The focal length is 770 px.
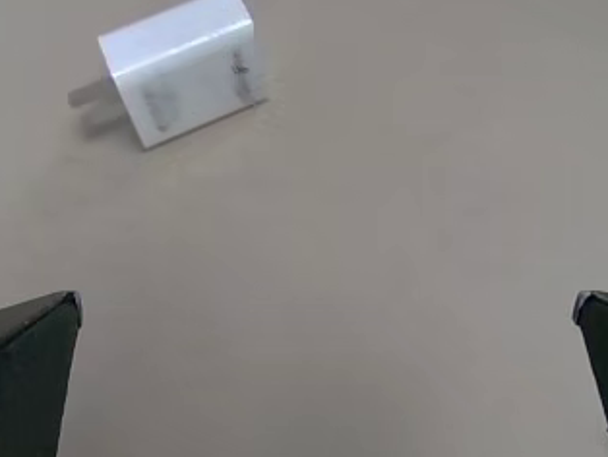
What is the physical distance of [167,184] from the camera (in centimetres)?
21.1

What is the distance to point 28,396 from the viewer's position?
0.080 m

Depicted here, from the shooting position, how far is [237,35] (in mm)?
199

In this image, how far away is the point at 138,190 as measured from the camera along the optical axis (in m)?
0.210

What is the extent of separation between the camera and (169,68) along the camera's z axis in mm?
197

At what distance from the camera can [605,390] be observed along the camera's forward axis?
0.323 feet

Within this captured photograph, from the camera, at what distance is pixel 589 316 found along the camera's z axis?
10.3 centimetres
